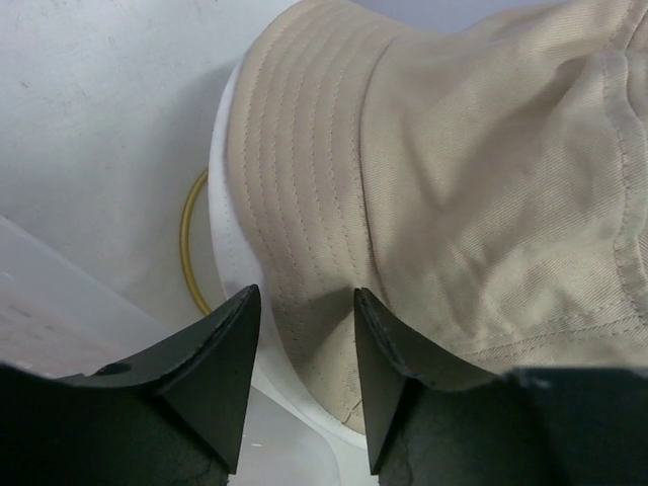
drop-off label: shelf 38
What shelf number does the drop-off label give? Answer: Shelf 38
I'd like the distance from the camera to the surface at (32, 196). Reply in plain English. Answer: 187 mm, roughly.
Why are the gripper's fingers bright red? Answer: They aren't red; the gripper's fingers are black or dark grey.
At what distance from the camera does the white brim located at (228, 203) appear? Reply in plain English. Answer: It's about 144 mm away.
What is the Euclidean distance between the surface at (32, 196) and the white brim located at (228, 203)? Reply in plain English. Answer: roughly 113 mm
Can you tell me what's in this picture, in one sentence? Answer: A dark two-fingered gripper is over a beige hat with a stitched brim, with a white rim showing beneath it and a thin yellowish curved piece and a see-through item nearby.
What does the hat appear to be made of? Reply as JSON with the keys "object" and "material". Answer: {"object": "hat", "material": "fabric"}
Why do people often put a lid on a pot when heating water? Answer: The lid keeps heat in, so the water boils sooner.
